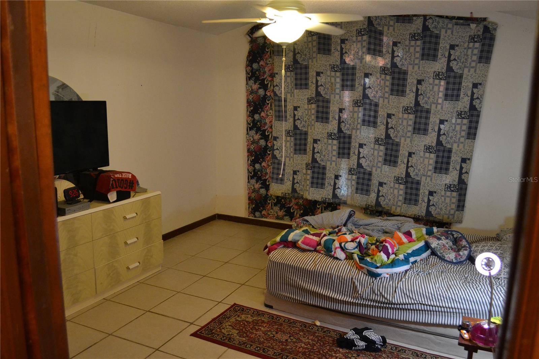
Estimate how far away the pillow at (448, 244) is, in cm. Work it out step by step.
Endpoints: (428, 246), (470, 246)
Real size ≈ 29.7 cm
Apparent size = 470 − 428 = 42 px
Focal length ≈ 400 px
Depth = focal length × real size / apparent size = 400 × 29.7 / 42 = 282.9 cm
